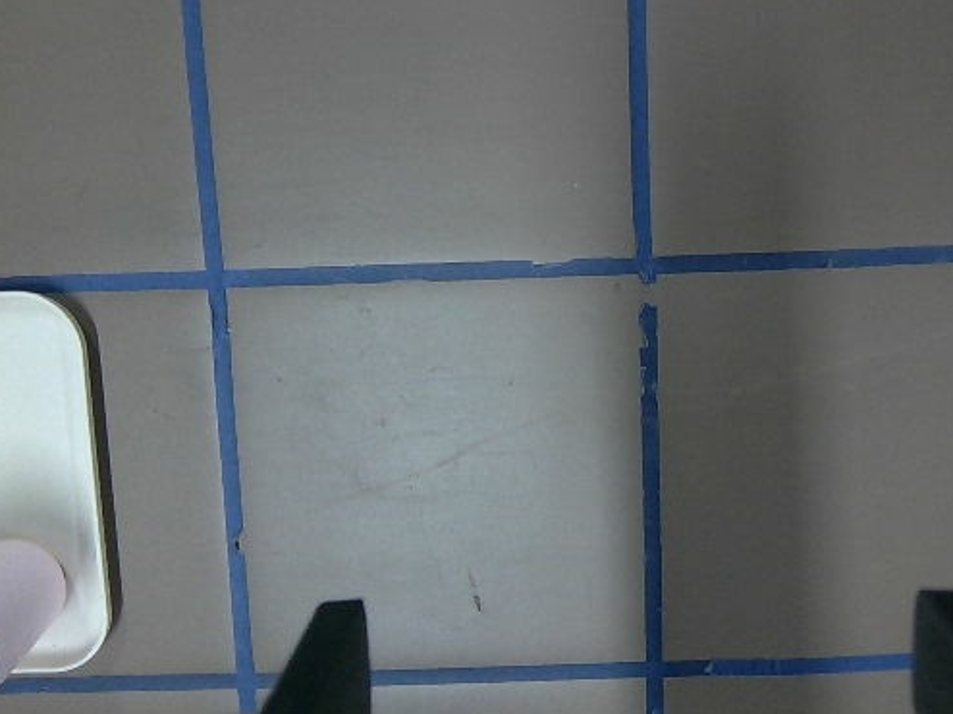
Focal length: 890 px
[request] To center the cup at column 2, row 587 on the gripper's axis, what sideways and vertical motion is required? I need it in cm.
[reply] left 30.7, down 12.9
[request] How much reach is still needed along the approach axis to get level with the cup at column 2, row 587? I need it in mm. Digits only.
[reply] 286
